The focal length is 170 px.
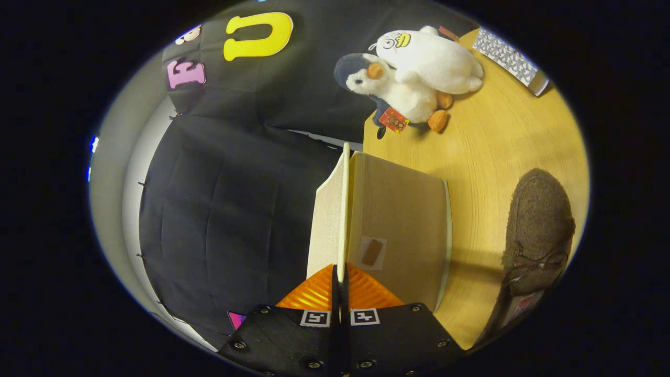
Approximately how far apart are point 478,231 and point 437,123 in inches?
8.75

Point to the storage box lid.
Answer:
(344, 209)

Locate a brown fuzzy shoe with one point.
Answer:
(539, 231)

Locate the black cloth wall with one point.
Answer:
(230,199)

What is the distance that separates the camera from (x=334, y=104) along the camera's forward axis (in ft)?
2.18

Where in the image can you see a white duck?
(434, 60)

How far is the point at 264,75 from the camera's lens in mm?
500

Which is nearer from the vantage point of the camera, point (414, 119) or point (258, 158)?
point (414, 119)

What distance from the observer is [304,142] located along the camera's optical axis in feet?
3.03

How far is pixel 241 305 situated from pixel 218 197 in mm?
786

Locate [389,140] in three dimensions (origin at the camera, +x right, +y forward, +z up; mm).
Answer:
(147, 471, 188)

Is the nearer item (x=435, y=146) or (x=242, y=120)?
(x=435, y=146)

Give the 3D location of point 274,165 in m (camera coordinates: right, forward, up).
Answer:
(-0.355, 0.879, 0.186)

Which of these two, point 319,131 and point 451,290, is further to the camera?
point 319,131

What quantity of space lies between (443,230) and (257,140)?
996 millimetres

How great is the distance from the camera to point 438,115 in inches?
9.63

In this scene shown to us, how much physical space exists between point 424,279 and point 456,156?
0.23 m

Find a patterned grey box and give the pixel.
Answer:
[511,57]

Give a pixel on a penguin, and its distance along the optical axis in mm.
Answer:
[403,91], 229 mm

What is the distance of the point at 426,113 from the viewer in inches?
9.78

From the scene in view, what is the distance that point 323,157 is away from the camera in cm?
94.1

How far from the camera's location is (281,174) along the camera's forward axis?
0.89 metres

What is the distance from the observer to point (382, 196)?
0.18m
